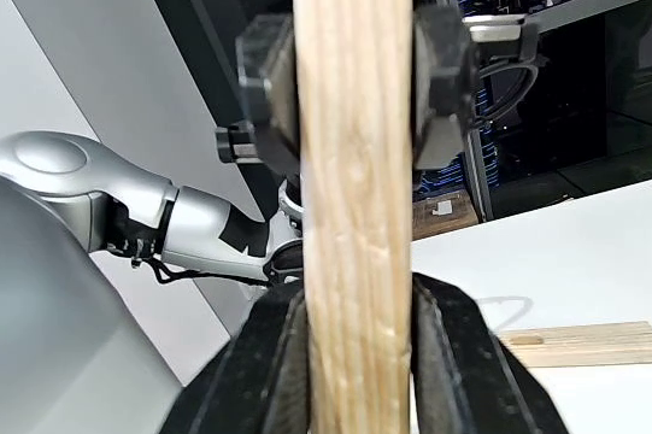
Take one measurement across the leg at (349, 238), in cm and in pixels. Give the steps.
Physical size ≈ 2.2 cm
Edge pixels: (304, 239), (411, 237)
Apparent size = √((411 - 304)² + (239 - 237)²) = 107 px
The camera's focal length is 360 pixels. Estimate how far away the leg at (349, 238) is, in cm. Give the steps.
Depth = focal length · physical size / apparent size = 360 · 2.2 / 107 = 7.4 cm
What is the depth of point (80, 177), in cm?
28.7
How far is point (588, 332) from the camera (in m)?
0.369
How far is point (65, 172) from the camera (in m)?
0.281
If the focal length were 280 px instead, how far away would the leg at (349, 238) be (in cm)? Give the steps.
Depth = focal length · physical size / apparent size = 280 · 2.2 / 107 = 5.8 cm
